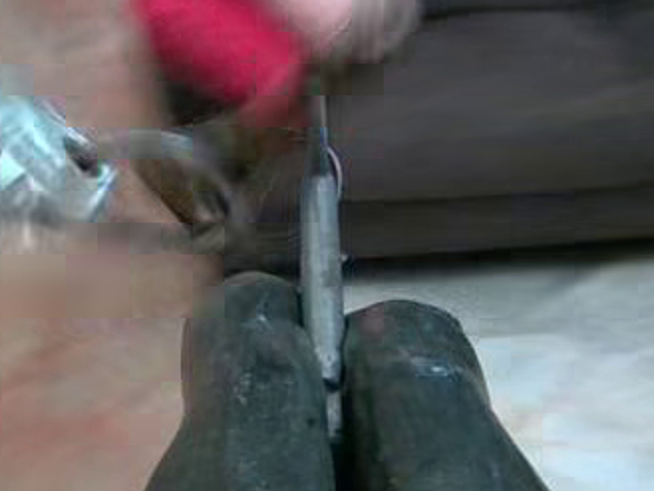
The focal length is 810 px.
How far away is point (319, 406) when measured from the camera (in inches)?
2.89

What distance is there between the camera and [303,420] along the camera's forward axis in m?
0.068

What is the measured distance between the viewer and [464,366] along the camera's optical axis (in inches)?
3.16

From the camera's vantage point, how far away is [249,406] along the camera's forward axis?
67mm

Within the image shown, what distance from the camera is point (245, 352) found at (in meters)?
0.077

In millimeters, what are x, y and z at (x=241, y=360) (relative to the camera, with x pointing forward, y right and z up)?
(75, -8, -11)

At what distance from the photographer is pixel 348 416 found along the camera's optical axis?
0.250 feet

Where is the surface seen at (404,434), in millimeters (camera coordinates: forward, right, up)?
(67, 6, -16)

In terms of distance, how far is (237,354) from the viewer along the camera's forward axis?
7.6cm

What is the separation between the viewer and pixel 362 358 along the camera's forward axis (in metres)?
0.080

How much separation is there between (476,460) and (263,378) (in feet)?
0.065

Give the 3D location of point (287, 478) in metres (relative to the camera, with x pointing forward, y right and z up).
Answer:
(0.061, -0.003, -0.018)

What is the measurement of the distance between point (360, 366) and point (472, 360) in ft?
0.042

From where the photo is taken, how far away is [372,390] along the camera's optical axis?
0.244 feet
